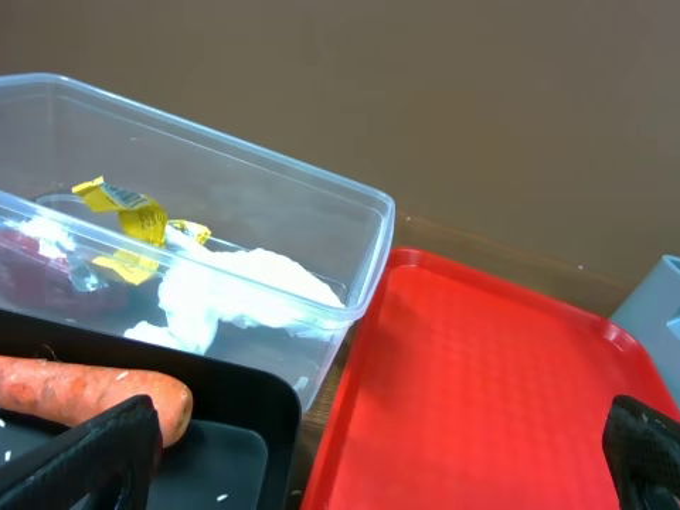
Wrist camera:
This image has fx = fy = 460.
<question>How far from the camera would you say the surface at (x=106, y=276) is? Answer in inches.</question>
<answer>about 11.5 inches</answer>
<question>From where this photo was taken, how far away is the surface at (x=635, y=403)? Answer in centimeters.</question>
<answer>about 8.1 centimeters</answer>
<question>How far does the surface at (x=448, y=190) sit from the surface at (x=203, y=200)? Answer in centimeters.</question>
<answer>about 31.5 centimeters</answer>
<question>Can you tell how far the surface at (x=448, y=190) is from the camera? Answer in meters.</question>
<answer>about 0.596 meters</answer>
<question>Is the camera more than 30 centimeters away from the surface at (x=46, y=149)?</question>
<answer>yes</answer>
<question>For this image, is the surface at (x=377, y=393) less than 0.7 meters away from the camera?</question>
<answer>yes</answer>
